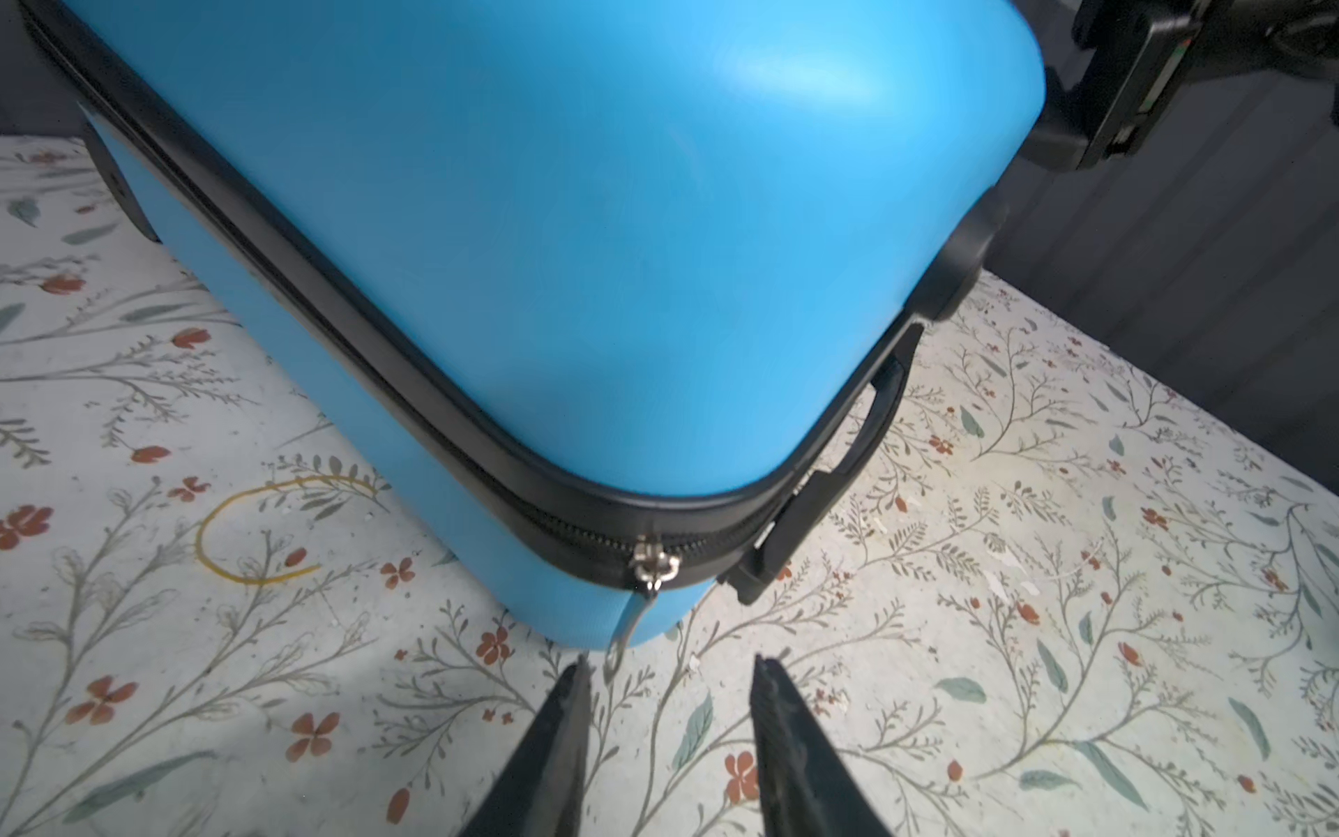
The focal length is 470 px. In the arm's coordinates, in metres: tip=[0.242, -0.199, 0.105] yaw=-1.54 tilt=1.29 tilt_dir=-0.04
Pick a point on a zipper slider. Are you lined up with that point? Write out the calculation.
Zipper slider: at (653, 565)
Spot straight below the gripper: (602, 798)
Offset right in the picture ≈ -0.005 m, after correcting for the viewing angle (in raw pixels, the point is right of the landing spot)
Offset up in the picture ≈ 0.020 m
Picture right, in the arm's axes = (cos(yaw), sin(yaw)) = (cos(-1.54), sin(-1.54)) = (0.031, -1.000)
Picture up, in the arm's axes = (-sin(yaw), cos(yaw)) = (1.000, 0.031)
Move = offset right * picture right + offset up * picture up = -0.005 * (0.031, -1.000) + 0.020 * (1.000, 0.031) = (0.020, 0.006) m
Target = tip + move = (0.242, -0.199) + (0.020, 0.006) = (0.262, -0.193) m
Distance to move = sqrt(0.020^2 + 0.006^2) = 0.021 m
Lined up (within 0.02 m)? 0.021 >= 0.02, so no
